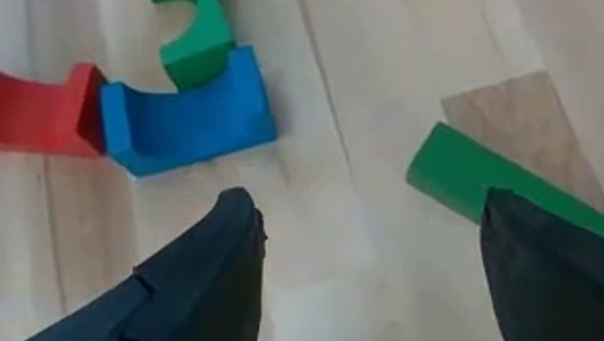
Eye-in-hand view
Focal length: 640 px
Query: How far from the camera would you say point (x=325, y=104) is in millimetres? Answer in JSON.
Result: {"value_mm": 265}
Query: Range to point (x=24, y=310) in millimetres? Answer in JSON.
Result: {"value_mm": 252}
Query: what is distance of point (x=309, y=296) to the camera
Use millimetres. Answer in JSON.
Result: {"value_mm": 242}
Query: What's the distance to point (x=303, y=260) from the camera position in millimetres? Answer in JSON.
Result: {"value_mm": 246}
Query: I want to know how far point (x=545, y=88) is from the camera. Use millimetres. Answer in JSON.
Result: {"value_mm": 257}
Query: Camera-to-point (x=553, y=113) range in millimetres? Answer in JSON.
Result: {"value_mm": 253}
